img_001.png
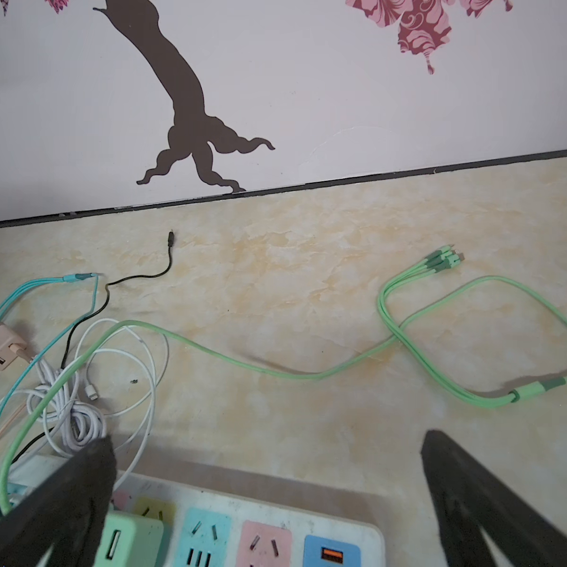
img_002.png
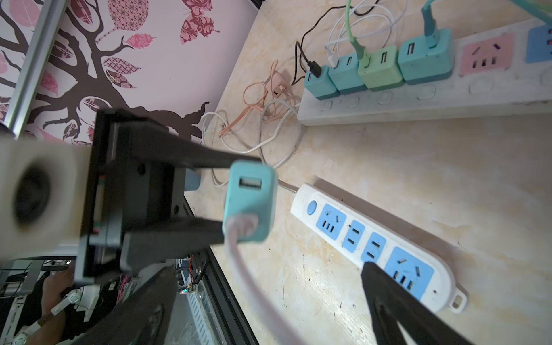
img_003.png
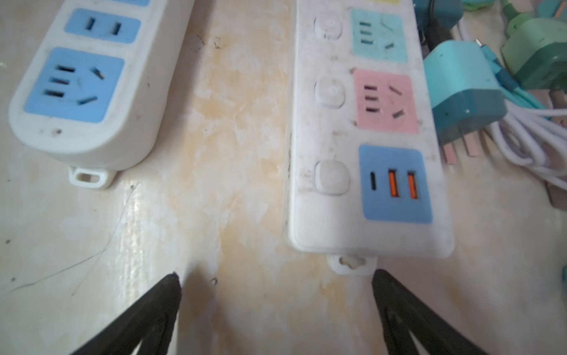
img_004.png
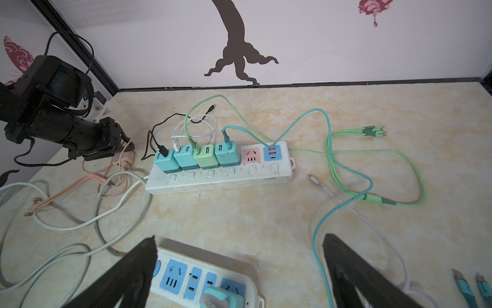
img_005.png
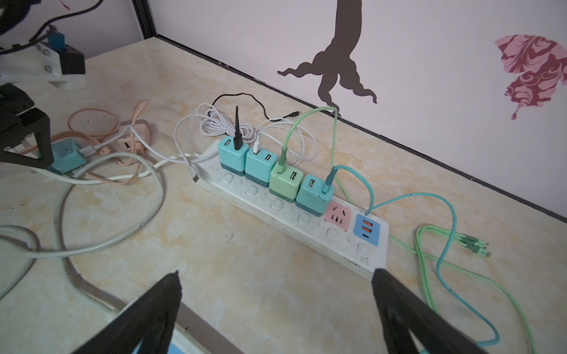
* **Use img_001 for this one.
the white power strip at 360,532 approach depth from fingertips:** 4.6 centimeters
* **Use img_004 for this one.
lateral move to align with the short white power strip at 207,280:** 4.1 centimeters to the left
